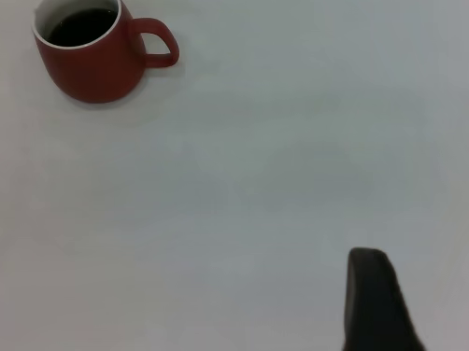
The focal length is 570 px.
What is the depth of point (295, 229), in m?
0.493
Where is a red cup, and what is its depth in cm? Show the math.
Position in the image: (93, 52)
Edge pixels: (47, 70), (131, 16)
Span in pixels = √((131 - 47)² + (70 - 16)²) = 100 px
Actual span ≈ 9.1 cm
Depth = focal length × actual span / span in pixels = 570 × 9.1 / 100 = 51.9 cm
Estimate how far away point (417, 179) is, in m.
0.515
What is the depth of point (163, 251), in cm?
48.5
